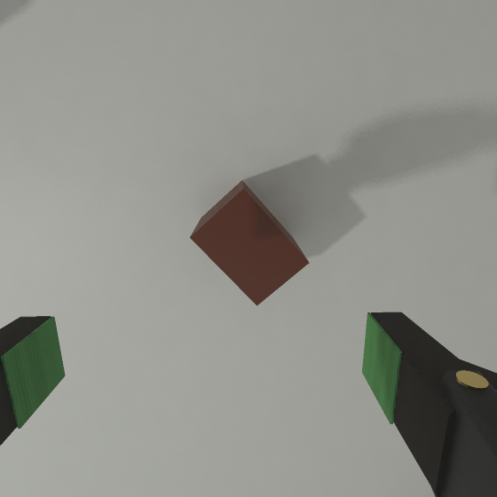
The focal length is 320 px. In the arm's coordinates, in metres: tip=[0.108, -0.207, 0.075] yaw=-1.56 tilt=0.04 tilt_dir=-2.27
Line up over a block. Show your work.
Block: at (248, 244)
Spot straight below the gripper: (223, 259)
Gap right in the picture: about 0.013 m
Gap up in the picture: about 0.007 m
Picture right, in the arm's axes = (cos(yaw), sin(yaw)) = (cos(-1.56), sin(-1.56)) = (0.011, -1.000)
Picture up, in the arm's axes = (-sin(yaw), cos(yaw)) = (1.000, 0.011)
Move = gap right * picture right + gap up * picture up = 0.013 * (0.011, -1.000) + 0.007 * (1.000, 0.011) = (0.007, -0.013) m
Target = tip + move = (0.108, -0.207) + (0.007, -0.013) = (0.115, -0.220) m
Distance to move = sqrt(0.007^2 + (-0.013)^2) = 0.015 m
Lined up already (within 0.02 m)? 0.015 < 0.02, so yes
